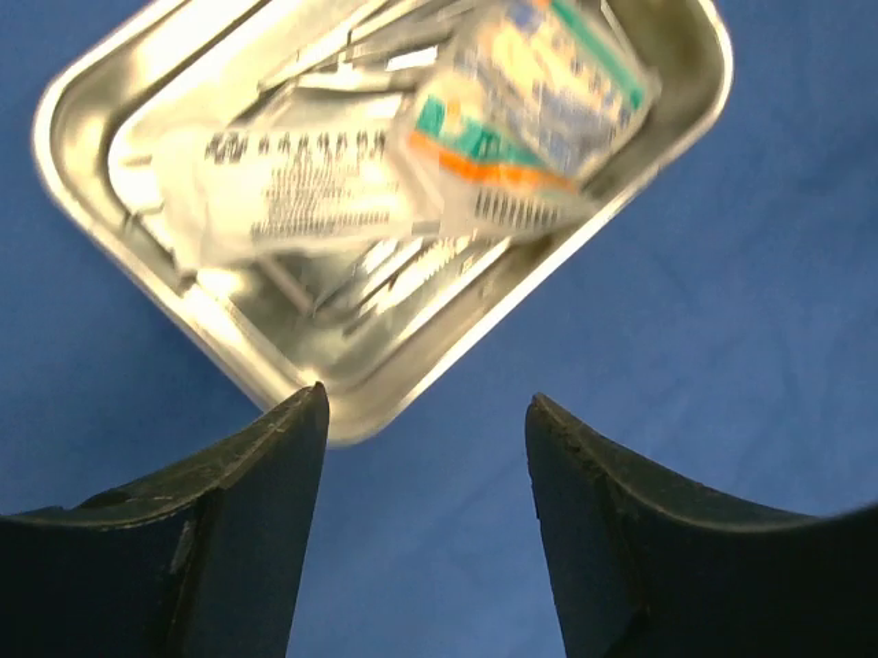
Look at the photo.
The tray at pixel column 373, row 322 is how far from the camera?
A: 480mm
B: 246mm
Answer: B
Which side would I find the tray on relative to my fingers, left or right?
A: left
B: right
Answer: A
